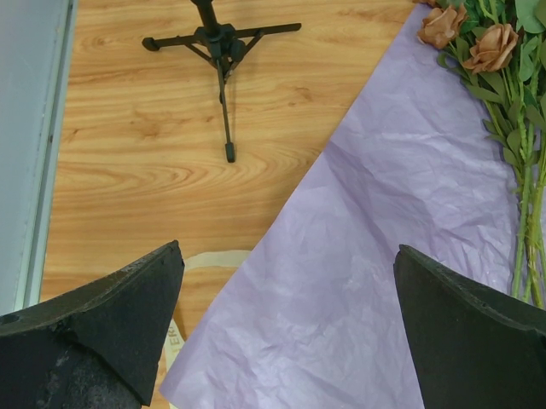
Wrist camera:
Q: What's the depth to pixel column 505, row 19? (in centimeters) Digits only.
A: 36.3
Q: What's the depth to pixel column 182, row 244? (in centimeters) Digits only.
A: 39.5
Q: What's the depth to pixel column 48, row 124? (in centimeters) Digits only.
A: 48.6
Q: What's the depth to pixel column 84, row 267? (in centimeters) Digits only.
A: 39.9
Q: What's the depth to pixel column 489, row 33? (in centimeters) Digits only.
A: 35.4
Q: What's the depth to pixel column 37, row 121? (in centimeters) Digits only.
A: 48.6
